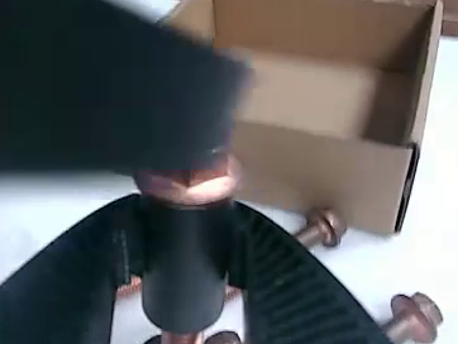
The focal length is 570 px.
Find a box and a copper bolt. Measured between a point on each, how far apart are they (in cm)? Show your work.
Box: at (332, 119), depth ≈ 33.1 cm
Copper bolt: at (415, 319), depth ≈ 20.9 cm
Gap in the image plane ≈ 7.5 cm
Depth gap = 33.1 - 20.9 = 12.2 cm
Straight-line distance = √(gap in the image plane² + depth gap²) = √(7.5² + 12.2²) = 14.3 cm
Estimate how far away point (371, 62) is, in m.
0.38
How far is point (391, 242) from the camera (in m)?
0.26
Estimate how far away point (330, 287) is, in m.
0.10
